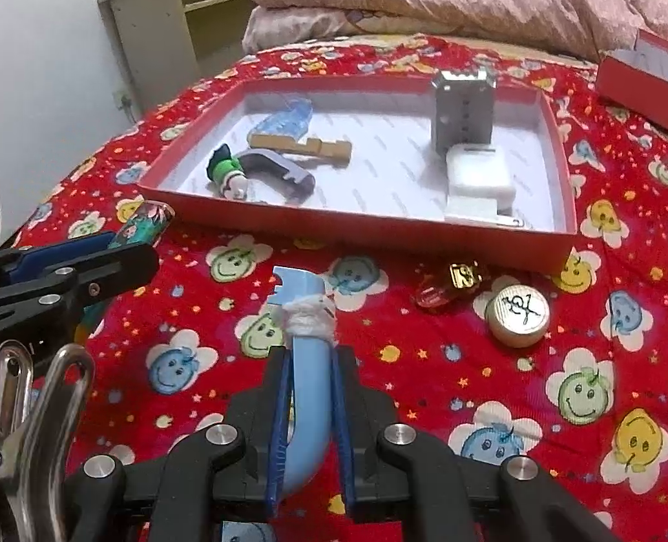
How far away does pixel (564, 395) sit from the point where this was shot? Looks like 15.7 centimeters.
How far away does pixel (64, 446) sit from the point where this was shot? Looks like 6.1 centimeters.
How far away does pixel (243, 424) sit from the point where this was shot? Looks like 8.2 centimeters.
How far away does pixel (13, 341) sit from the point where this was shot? Looks like 7.5 centimeters.
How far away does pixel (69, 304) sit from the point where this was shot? Looks like 10.0 centimeters.
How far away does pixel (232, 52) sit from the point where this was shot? Looks like 181.9 centimeters.
